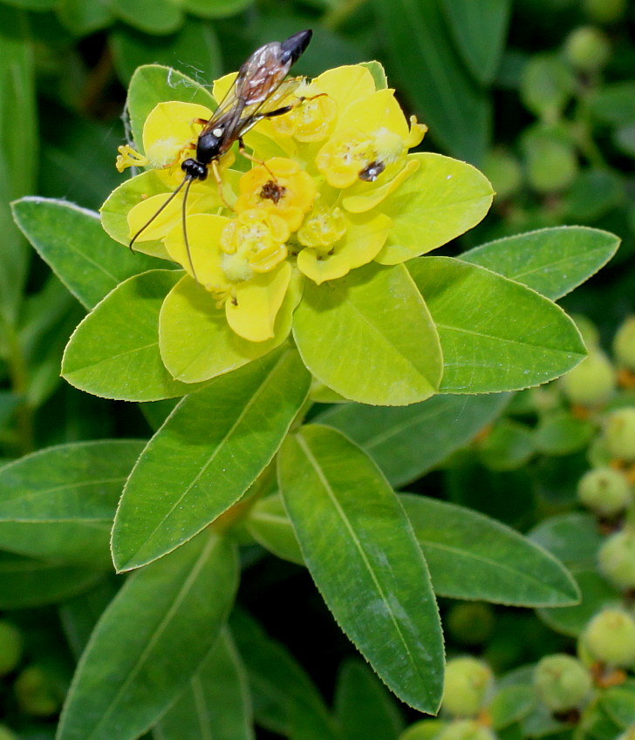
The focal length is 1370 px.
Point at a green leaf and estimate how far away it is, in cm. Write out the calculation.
Position in the image: (365, 560)
Endpoints: (302, 427), (433, 712)
Span in the image = sqrt((433 - 302)**2 + (712 - 427)**2) = 314 px
Actual span ~ 2.5 cm
Depth = focal length * actual span / span in the image = 1370 * 2.5 / 314 = 10.9 cm
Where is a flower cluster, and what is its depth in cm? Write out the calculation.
Position in the image: (279, 193)
Endpoints: (140, 248), (423, 125)
Span in the image = sqrt((423 - 140)**2 + (248 - 125)**2) = 309 px
Actual span ~ 2.3 cm
Depth = focal length * actual span / span in the image = 1370 * 2.3 / 309 = 10.2 cm
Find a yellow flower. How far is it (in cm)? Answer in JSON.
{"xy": [277, 190], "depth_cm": 10.2}
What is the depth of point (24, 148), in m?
0.148
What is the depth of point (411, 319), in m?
0.100
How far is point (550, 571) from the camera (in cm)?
12.2
